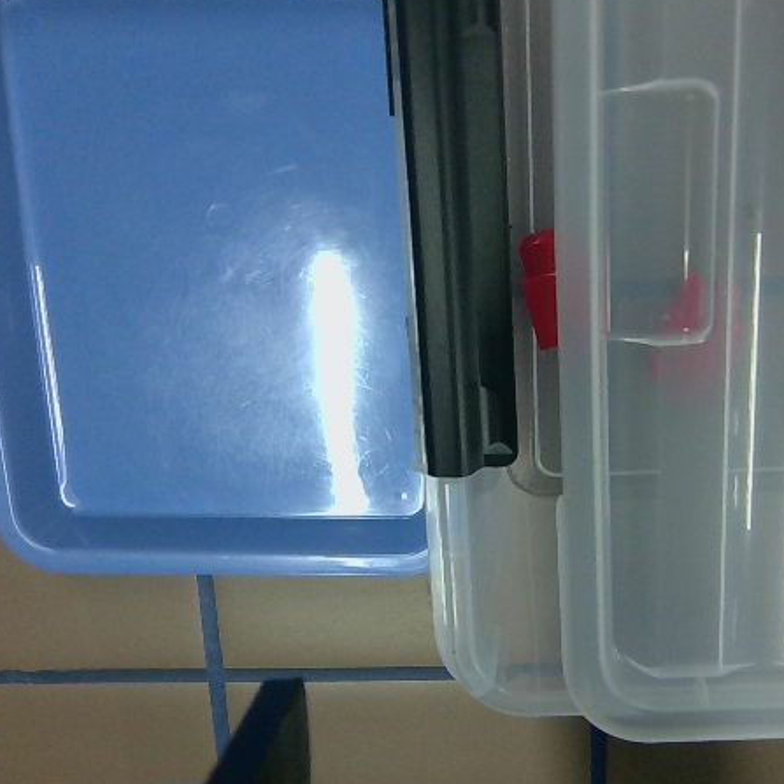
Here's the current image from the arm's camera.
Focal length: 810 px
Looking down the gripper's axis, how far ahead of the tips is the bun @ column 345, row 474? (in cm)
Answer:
not in view
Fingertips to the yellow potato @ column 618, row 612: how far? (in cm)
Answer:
not visible
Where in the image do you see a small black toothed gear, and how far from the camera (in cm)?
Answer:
no small black toothed gear visible
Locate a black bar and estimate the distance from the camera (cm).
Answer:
column 458, row 239, 26.7 cm
